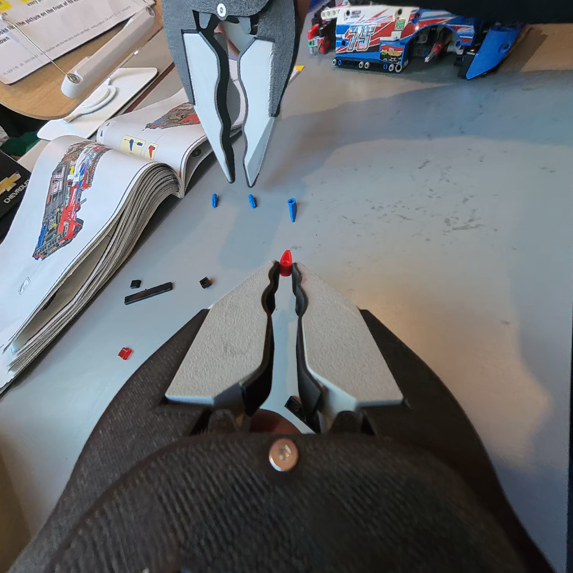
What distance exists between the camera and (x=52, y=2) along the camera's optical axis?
1.038 feet

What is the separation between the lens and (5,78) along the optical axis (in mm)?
285

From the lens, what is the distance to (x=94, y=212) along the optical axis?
0.243 m

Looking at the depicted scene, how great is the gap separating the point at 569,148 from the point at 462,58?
0.152 metres

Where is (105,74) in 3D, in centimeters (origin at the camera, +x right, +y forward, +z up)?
(-26.6, 35.3, 31.1)

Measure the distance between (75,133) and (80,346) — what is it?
0.421m

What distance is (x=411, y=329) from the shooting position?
0.162 meters

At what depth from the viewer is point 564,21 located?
187 millimetres

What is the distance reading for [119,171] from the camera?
242mm

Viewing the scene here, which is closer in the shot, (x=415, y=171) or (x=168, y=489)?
(x=168, y=489)

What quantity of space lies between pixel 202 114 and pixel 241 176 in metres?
0.080

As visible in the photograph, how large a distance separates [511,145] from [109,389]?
0.393 meters

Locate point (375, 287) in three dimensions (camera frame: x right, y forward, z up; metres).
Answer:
(0.067, 0.181, -0.001)

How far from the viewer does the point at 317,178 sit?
244 mm

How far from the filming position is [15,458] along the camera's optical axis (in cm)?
18.5

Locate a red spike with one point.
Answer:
(285, 263)

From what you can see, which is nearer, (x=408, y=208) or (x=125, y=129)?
(x=408, y=208)

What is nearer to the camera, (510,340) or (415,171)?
(510,340)
